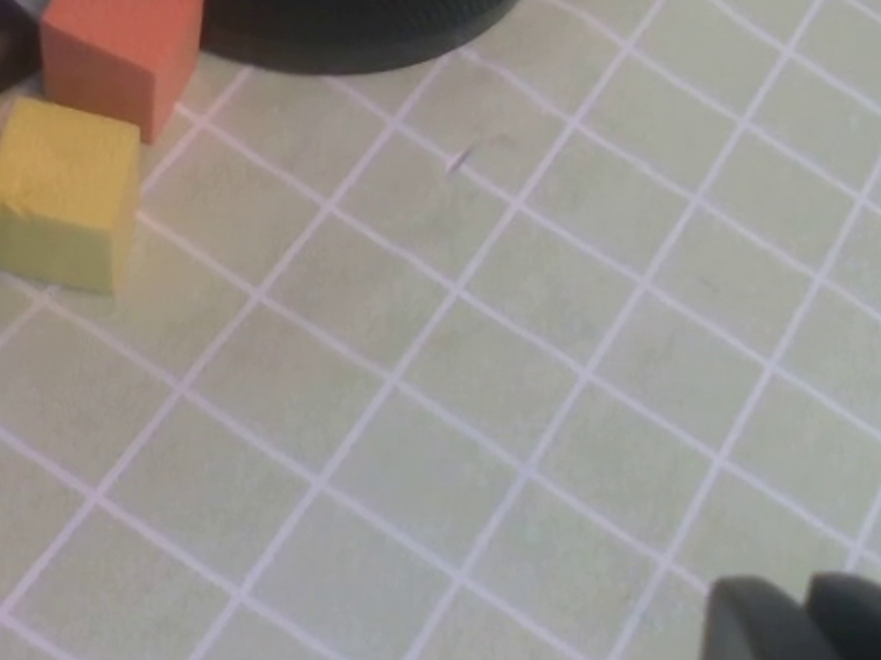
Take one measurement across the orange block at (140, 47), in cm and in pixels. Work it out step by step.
Real size: about 5.2 cm
Edges: (46, 6), (193, 71)
Size in the image = sqrt((193 - 46)^2 + (71 - 6)^2) = 161 px
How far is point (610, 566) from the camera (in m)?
0.35
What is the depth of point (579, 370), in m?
0.37
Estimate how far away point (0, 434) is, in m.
0.33
